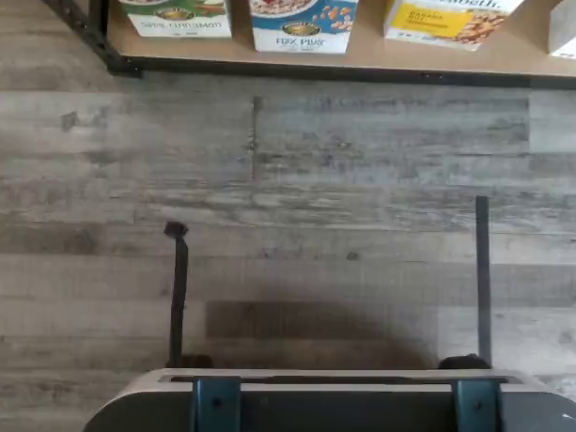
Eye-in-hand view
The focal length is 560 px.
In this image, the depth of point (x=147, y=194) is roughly 87.0 centimetres.
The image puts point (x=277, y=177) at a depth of 86.7 centimetres.
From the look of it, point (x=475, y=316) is 85.6 centimetres from the camera.
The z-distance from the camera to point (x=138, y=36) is 79.6 centimetres.
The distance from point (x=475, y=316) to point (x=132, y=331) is 52.2 centimetres.
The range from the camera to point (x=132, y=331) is 86.2 centimetres.
